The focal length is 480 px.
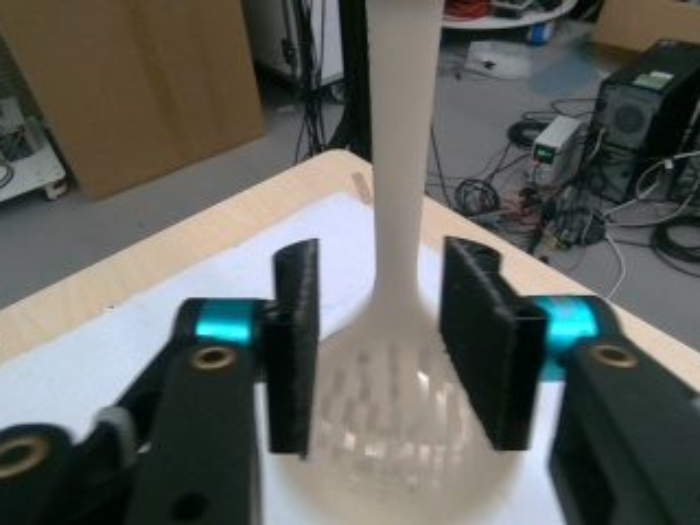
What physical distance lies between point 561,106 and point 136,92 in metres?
1.665

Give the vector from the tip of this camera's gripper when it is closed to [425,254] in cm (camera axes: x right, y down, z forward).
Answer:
(6.5, -1.3, 33.1)

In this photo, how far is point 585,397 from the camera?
0.064 metres

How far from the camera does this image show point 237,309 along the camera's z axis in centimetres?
8.1

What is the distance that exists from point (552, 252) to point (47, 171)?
5.735 feet

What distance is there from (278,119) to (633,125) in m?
1.345

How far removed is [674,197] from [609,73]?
1038 millimetres

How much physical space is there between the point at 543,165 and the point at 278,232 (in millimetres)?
1279

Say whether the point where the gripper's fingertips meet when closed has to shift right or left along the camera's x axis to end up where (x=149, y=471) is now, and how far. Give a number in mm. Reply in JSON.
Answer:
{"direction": "left", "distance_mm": 26}

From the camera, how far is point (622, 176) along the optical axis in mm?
1446

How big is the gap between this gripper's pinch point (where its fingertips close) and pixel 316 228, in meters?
0.369

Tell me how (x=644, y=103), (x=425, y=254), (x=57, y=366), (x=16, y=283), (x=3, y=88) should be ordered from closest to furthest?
1. (x=57, y=366)
2. (x=425, y=254)
3. (x=644, y=103)
4. (x=16, y=283)
5. (x=3, y=88)

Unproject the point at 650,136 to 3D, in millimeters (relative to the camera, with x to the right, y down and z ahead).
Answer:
(842, -353, 1355)

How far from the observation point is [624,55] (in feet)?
7.180

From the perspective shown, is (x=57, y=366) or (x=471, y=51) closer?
(x=57, y=366)

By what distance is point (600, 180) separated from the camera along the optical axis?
1.509m

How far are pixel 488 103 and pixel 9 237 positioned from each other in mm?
1934

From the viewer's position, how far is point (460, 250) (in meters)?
0.108

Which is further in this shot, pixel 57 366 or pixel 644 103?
pixel 644 103

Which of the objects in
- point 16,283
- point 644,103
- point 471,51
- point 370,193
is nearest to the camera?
point 370,193

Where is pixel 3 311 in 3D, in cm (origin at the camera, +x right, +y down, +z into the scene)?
(-33.6, 4.8, 44.5)

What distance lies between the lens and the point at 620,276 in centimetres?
130.8

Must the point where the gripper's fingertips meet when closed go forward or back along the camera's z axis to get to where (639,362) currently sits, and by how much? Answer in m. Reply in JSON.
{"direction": "back", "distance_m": 0.046}

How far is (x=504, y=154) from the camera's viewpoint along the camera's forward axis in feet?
5.837

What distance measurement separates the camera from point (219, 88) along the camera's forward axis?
1.747 metres

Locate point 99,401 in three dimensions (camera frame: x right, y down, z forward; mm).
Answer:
(-187, 104, 346)

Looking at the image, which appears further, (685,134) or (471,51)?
(471,51)
